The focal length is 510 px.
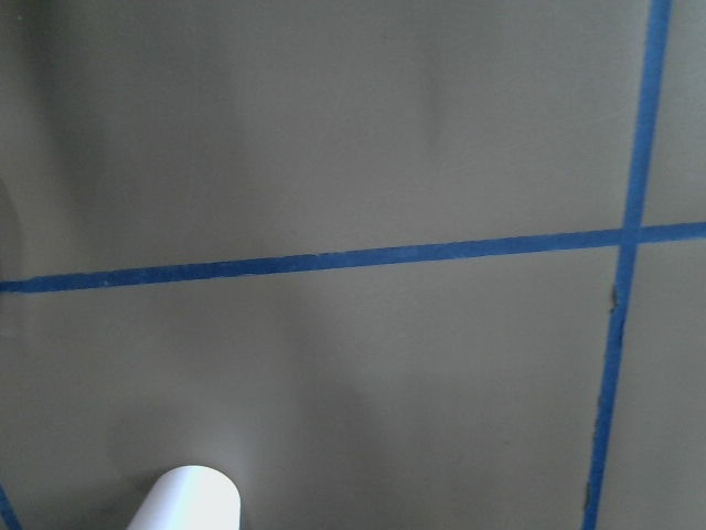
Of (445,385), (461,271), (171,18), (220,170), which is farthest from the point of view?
(445,385)

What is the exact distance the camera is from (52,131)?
0.248 meters

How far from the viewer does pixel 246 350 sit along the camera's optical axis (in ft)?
0.986

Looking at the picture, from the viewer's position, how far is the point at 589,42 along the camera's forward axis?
0.785 ft

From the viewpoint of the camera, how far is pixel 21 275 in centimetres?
27.7

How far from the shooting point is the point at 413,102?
24.8 centimetres

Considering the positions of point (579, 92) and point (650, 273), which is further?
point (650, 273)

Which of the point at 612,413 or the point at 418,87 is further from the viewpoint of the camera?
the point at 612,413

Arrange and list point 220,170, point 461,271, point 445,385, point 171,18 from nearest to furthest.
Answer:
point 171,18 → point 220,170 → point 461,271 → point 445,385

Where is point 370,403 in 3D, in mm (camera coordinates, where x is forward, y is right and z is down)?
(318, 10, 87)

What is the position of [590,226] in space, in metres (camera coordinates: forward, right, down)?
(0.275, 0.128, -0.020)

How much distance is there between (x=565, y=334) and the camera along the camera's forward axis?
0.988 feet

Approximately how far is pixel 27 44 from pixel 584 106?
0.264 meters

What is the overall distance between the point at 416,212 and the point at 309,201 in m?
0.057

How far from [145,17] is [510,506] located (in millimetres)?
368

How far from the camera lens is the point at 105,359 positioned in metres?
0.300

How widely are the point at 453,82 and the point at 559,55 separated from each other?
51mm

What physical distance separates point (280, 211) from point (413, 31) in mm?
108

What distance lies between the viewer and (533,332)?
300 mm

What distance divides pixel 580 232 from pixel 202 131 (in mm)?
204

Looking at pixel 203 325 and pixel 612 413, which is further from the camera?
pixel 612 413

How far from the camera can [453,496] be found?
0.350m

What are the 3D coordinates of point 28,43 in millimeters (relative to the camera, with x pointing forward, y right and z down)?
(232, -149, -101)
